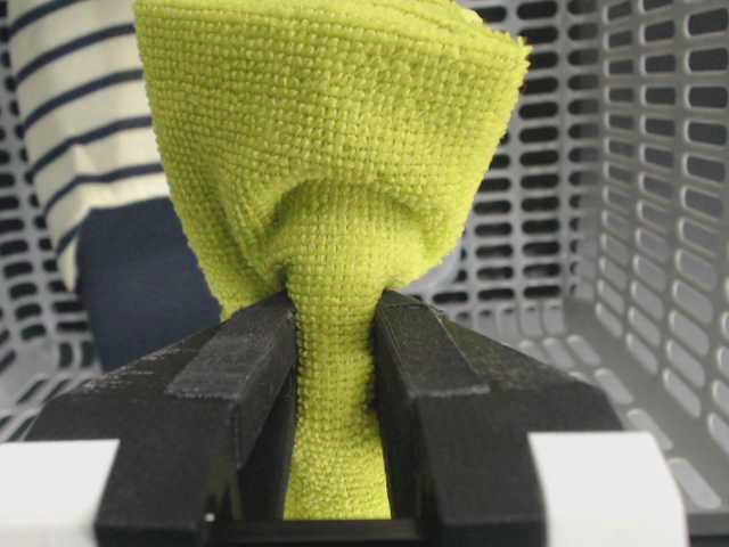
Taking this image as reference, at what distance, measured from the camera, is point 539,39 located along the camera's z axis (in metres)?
0.423

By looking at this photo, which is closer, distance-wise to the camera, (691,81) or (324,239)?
(324,239)

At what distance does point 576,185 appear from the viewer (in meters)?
0.451

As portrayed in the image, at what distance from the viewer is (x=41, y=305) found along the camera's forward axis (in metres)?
0.455

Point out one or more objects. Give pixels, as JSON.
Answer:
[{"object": "yellow cloth", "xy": [332, 160]}]

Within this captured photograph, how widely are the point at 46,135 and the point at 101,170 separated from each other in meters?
0.034

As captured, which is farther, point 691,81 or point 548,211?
point 548,211

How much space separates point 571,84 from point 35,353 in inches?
14.59

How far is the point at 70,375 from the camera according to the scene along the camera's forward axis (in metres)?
0.448

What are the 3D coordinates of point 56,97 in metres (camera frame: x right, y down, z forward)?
(-0.140, -0.081, 0.343)

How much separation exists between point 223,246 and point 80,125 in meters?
0.224

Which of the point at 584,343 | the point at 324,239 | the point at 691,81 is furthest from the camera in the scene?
the point at 584,343

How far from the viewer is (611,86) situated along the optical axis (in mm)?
400

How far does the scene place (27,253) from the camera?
1.447 ft

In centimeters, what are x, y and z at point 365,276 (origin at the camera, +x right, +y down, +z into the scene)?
(0.3, 0.1, 13.6)

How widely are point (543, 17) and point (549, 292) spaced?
6.75 inches

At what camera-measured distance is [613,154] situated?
0.411 m

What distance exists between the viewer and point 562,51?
1.378ft
